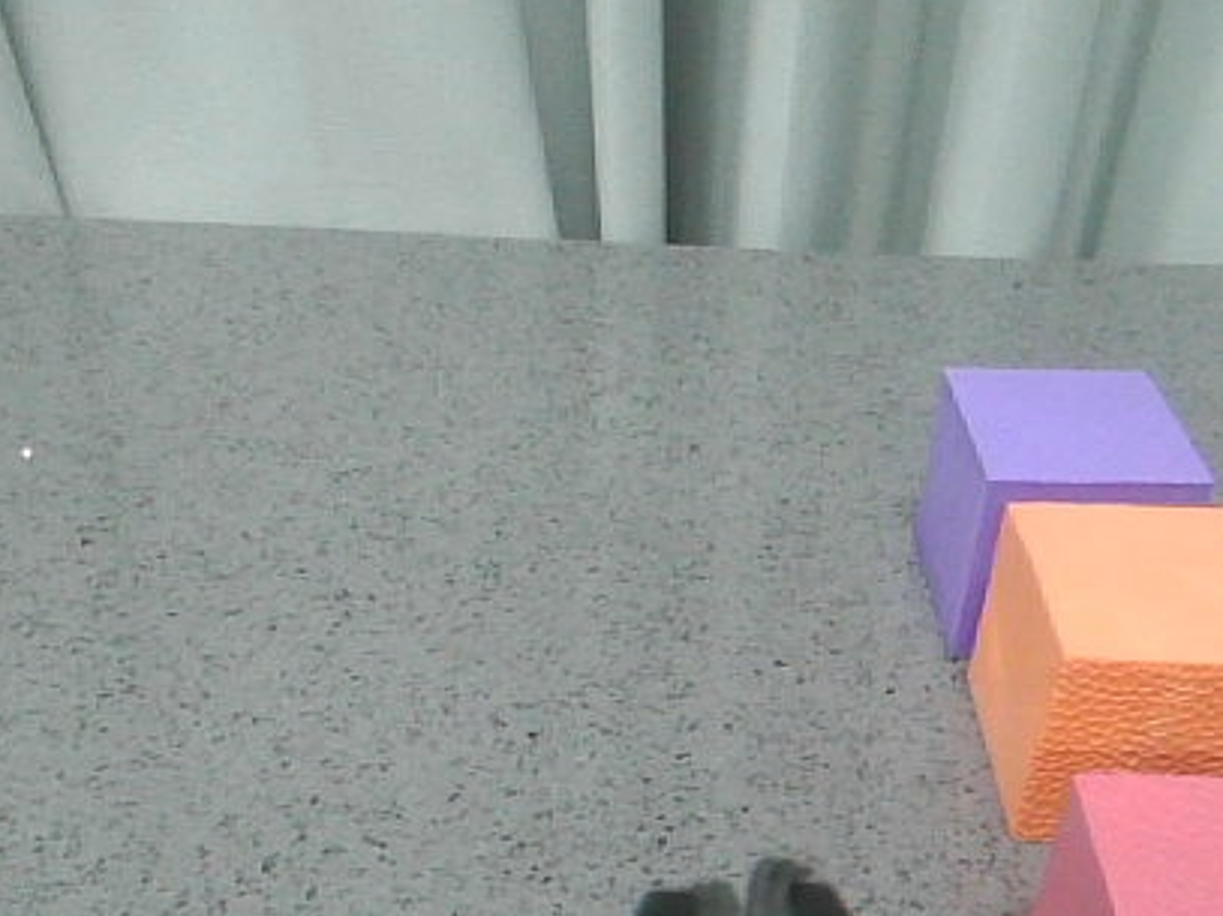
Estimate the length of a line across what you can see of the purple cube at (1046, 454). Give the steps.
True span ≈ 8.1 cm
Endpoints: (917, 537), (1155, 386)
Span in pixels = √((1155 − 917)² + (537 − 386)²) = 282 px
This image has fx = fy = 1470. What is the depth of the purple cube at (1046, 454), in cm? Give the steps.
Distance = focal length × true span ÷ span in pixels = 1470 × 8.1 ÷ 282 = 42.2 cm
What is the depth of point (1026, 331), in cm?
57.8
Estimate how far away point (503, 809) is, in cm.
35.9
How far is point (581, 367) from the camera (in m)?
0.53
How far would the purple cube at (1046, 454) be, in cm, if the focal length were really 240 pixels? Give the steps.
Distance = focal length × true span ÷ span in pixels = 240 × 8.1 ÷ 282 = 6.9 cm
